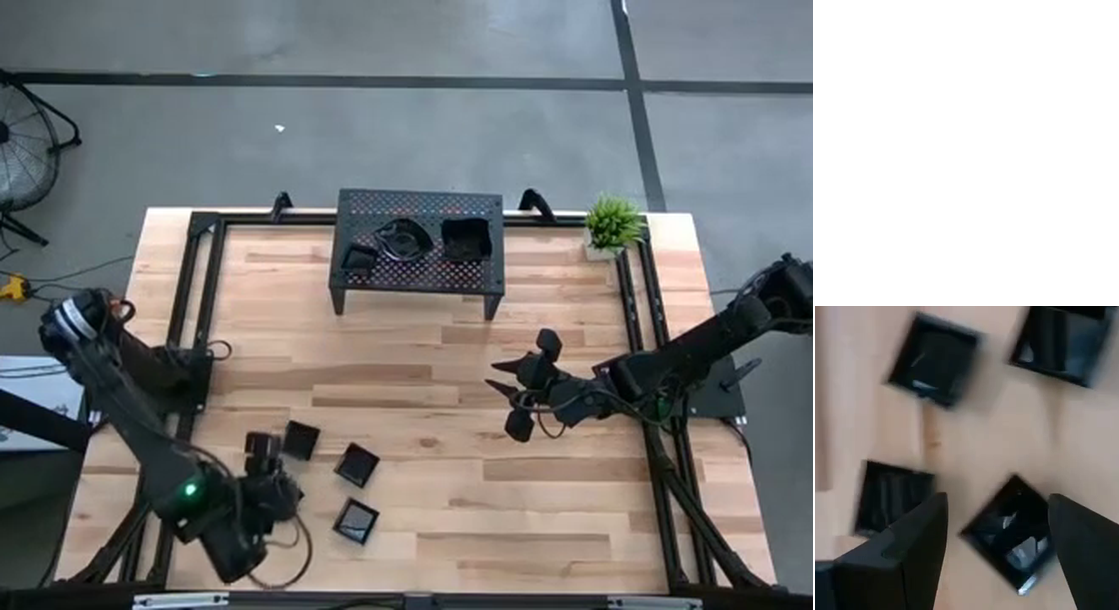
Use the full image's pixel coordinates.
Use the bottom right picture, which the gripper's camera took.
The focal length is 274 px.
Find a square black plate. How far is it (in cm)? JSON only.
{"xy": [1011, 531], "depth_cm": 19.7}
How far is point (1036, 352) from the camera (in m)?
0.20
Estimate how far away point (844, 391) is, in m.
0.24
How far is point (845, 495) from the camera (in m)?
0.24
